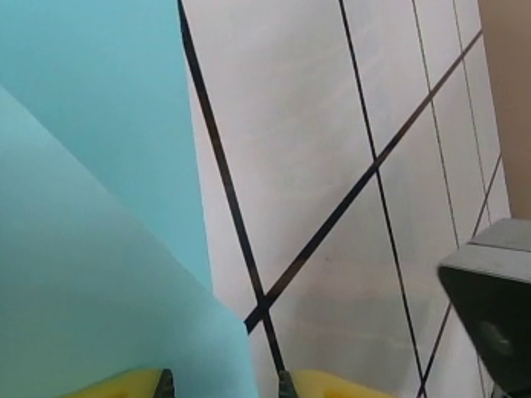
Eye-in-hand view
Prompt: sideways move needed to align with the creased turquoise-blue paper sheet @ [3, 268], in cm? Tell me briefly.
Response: For the creased turquoise-blue paper sheet @ [3, 268]: 2.9 cm left.

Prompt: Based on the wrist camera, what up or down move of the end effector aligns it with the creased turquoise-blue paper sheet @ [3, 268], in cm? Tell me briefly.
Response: 2.7 cm up relative to the gripper axis.

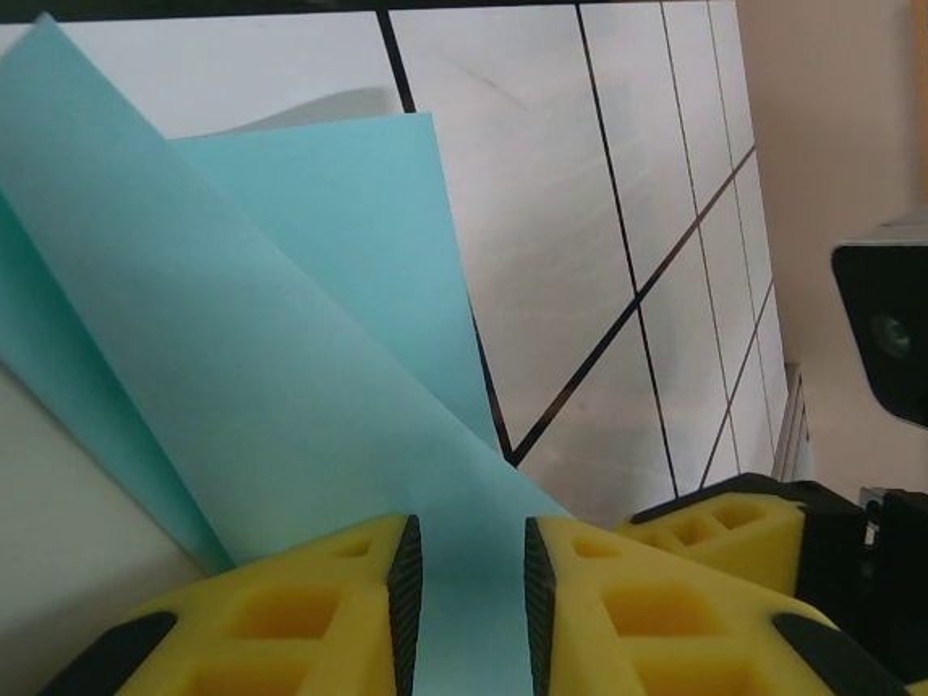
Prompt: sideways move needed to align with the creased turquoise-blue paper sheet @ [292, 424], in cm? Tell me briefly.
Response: For the creased turquoise-blue paper sheet @ [292, 424]: 2.6 cm left.

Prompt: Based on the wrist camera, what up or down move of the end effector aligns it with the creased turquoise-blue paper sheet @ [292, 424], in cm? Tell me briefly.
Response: 1.7 cm up relative to the gripper axis.

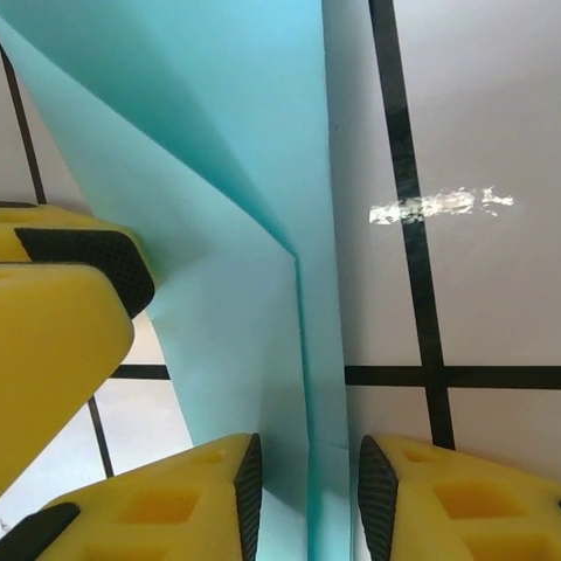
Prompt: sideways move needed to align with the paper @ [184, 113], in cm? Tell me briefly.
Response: For the paper @ [184, 113]: 2.5 cm left.

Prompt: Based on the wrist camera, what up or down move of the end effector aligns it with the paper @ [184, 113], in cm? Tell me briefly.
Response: 6.2 cm up relative to the gripper axis.

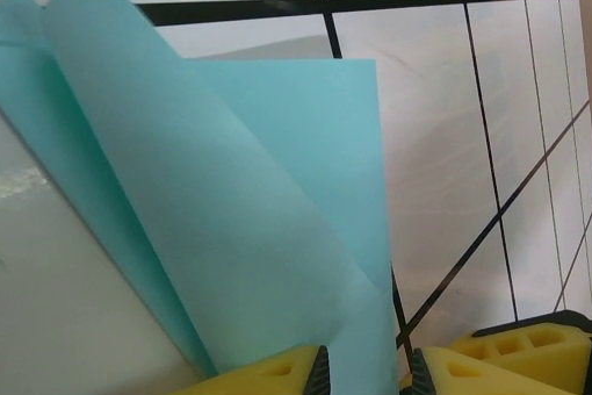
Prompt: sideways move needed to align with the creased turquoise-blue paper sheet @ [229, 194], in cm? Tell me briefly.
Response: For the creased turquoise-blue paper sheet @ [229, 194]: 2.7 cm left.

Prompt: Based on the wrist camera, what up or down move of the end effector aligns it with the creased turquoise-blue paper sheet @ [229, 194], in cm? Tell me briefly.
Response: 3.5 cm up relative to the gripper axis.

